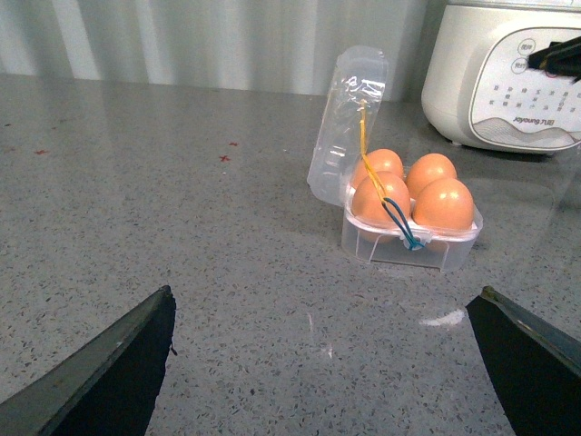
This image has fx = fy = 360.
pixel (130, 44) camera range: 70.1 cm
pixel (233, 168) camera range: 40.6 cm
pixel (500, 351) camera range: 8.8 cm
